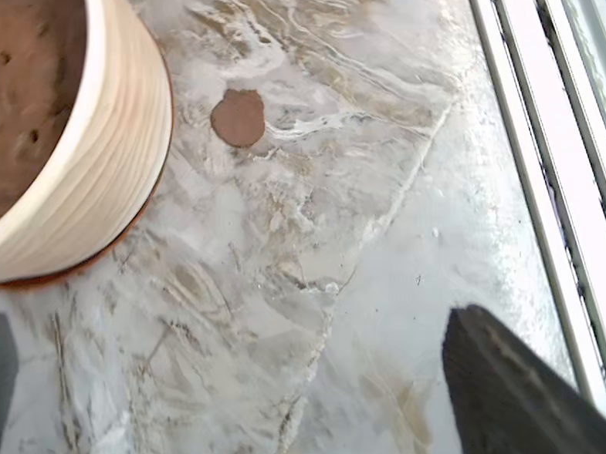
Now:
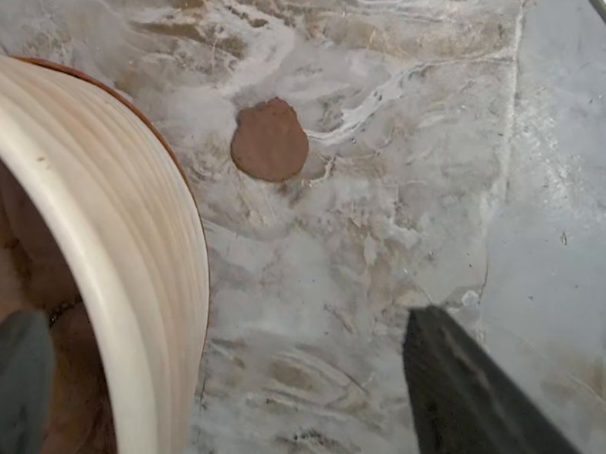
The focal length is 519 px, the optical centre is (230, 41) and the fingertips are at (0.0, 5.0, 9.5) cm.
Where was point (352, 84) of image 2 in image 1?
[309, 105]
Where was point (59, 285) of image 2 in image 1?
[72, 90]
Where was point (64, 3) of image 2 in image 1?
out of view
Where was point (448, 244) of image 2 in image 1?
[332, 243]
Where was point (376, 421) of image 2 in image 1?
[230, 341]
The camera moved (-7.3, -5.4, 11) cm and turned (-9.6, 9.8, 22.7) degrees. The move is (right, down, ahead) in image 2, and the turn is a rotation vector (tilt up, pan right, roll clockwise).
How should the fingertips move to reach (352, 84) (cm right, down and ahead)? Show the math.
In image 1: (309, 105)
Lens distortion: small
With the camera's turn undone = (309, 105) rotated by (9.6, -9.8, -22.7) degrees = (223, 2)
Parallax in x = 223 - 352 = -129 px
Pixels from centre = 223 - 230 = -7 px
Depth = (focal length * move right - pixels from centre * move ahead) / parallax = (519 * (-7.3) - (-7) * 11) / (-129) = (-3788.7 - (-77)) / (-129) = -3711.7 / (-129) = 28.8 cm
Right of the camera: about 6.8 cm
Down from the camera: about 2.2 cm
Offset = (right, down, depth) - fingertips = (6.8, 2.2, 28.8) - (0.0, 5.0, 9.5) = (6.8, -2.8, 19.3) cm
Would closing now pinch that exact spot? no
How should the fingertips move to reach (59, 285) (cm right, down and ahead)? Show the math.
In image 1: (72, 90)
Lens distortion: small
With the camera's turn undone = (72, 90) rotated by (9.6, -9.8, -22.7) degrees = (-10, 84)
Parallax in y = 84 - 285 = -201 px
Pixels from centre = 84 - 41 = 43 px
Depth = (focal length * move down - pixels from centre * move ahead) / parallax = (519 * (-5.4) - 43 * 11) / (-201) = (-2802.6 - 473) / (-201) = -3275.6 / (-201) = 16.3 cm
Right of the camera: about -5.4 cm
Down from the camera: about 7.2 cm
Offset = (right, down, depth) - fingertips = (-5.4, 7.2, 16.3) - (0.0, 5.0, 9.5) = (-5.4, 2.2, 6.8) cm
Would closing now pinch that exact spot? no
